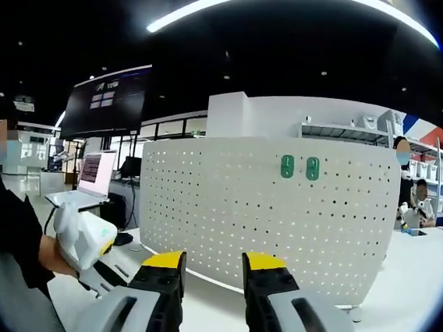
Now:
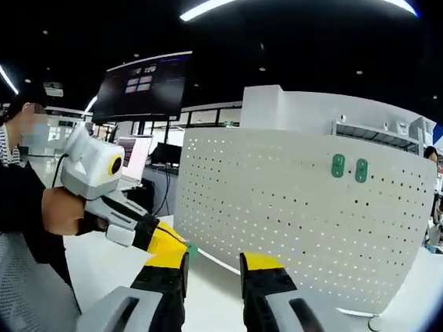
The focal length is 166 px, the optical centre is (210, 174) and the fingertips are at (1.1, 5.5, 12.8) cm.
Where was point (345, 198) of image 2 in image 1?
[311, 198]
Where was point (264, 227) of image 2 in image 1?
[231, 234]
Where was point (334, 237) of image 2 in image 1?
[304, 237]
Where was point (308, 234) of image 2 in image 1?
[276, 237]
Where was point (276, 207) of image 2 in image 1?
[240, 214]
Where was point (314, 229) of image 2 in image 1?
[281, 232]
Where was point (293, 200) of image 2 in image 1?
[257, 205]
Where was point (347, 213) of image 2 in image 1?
[314, 212]
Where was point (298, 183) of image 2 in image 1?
[262, 188]
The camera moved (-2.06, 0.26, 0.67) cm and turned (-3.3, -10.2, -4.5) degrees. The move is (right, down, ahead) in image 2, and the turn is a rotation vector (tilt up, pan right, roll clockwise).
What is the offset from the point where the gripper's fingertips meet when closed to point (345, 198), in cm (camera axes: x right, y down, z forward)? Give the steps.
Match in image 1: (311, 198)
Lens distortion: too large to triangulate
Estimated depth ≈ 22.9 cm
Right of the camera ≈ 25.3 cm
Down from the camera ≈ 4.4 cm
From the fingertips = (right, down, depth) − fingertips = (25.3, 4.4, 22.9) − (1.1, 5.5, 12.8) = (24.2, -1.1, 10.1) cm
Would the fingertips close on that exact spot? no
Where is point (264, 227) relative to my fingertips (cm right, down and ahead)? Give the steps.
Match in image 1: (231, 234)
Lens distortion: small
Without the rotation = (231, 234) rotated by (3.3, 10.2, 4.5) degrees = (257, 228)
Disparity in x = 257 − 264 = -7 px, too small to triangulate
Estimated depth ≈ 34.1 cm
Right of the camera ≈ 12.0 cm
Down from the camera ≈ 11.9 cm
From the fingertips = (right, down, depth) − fingertips = (12.0, 11.9, 34.1) − (1.1, 5.5, 12.8) = (10.9, 6.4, 21.3) cm
Would the fingertips close on that exact spot? no
